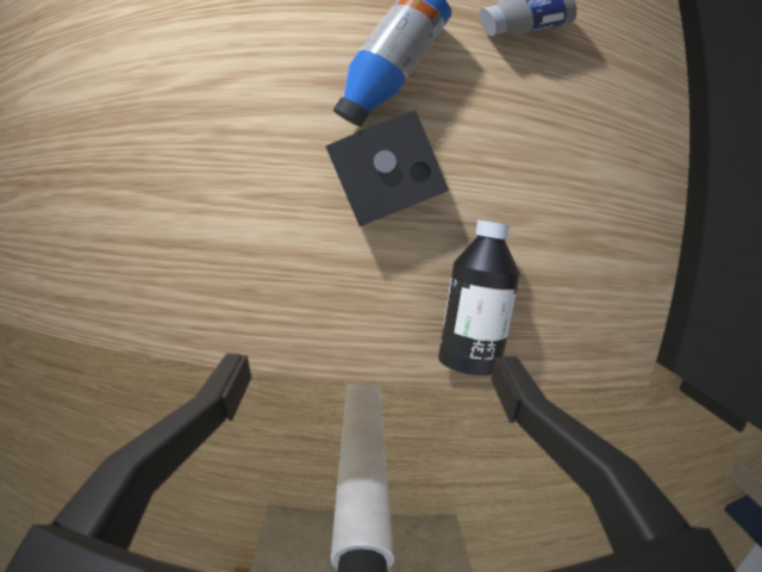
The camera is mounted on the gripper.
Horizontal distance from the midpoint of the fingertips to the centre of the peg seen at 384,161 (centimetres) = 9.9cm
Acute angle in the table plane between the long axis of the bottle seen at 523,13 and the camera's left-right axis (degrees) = 25 degrees
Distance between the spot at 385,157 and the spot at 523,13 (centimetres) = 20.3cm
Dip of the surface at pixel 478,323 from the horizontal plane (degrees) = 18 degrees
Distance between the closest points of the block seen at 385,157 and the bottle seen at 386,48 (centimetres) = 0.5cm
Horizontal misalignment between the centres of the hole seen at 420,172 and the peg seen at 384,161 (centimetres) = 3.3cm
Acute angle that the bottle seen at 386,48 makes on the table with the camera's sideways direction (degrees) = 58 degrees
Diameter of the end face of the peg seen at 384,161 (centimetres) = 1.9cm
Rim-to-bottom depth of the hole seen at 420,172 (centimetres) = 0.9cm
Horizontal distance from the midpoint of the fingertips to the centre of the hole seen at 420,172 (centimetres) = 10.0cm
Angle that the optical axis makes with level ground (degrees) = 78 degrees
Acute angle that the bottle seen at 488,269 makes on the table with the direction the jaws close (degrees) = 84 degrees
